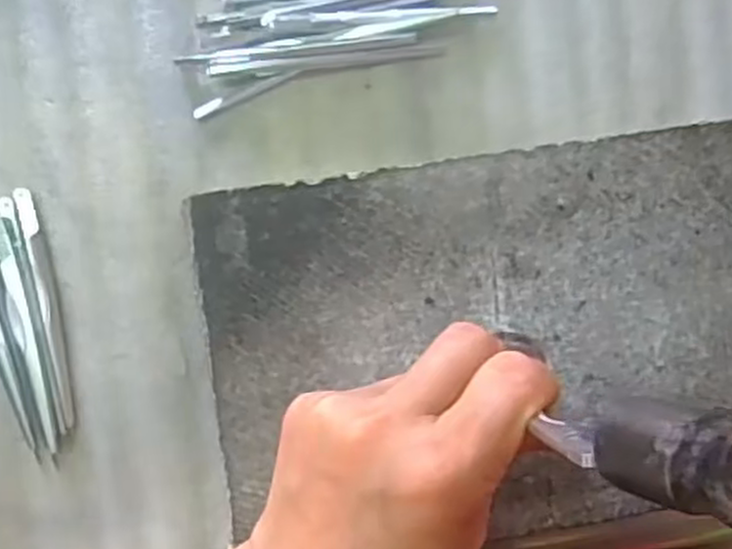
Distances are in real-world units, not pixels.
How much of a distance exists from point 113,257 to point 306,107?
107 millimetres

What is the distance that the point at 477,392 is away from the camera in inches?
8.68

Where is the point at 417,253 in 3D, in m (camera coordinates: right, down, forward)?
(0.020, -0.007, 0.302)

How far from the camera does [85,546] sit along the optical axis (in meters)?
0.336

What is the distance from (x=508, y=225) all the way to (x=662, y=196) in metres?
0.064

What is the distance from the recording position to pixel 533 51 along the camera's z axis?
366mm

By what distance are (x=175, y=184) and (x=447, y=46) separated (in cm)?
13.5

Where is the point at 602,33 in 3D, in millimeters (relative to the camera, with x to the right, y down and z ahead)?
(109, -108, 372)

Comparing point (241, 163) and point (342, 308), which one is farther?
point (241, 163)

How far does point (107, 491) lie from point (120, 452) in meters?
0.019

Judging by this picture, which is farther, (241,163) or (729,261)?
(241,163)

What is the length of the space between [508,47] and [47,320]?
0.777ft

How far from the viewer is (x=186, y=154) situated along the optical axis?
0.350 metres

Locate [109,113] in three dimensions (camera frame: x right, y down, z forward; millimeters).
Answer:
(-110, -67, 349)

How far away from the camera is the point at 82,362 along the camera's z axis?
34.3 cm

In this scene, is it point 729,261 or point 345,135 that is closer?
point 729,261

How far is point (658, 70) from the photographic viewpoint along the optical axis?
0.375m

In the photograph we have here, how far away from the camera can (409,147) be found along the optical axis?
1.166 ft

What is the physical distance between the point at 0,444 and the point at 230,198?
0.502 ft

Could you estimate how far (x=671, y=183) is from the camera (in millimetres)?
314

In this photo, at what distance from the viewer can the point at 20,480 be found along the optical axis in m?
0.335
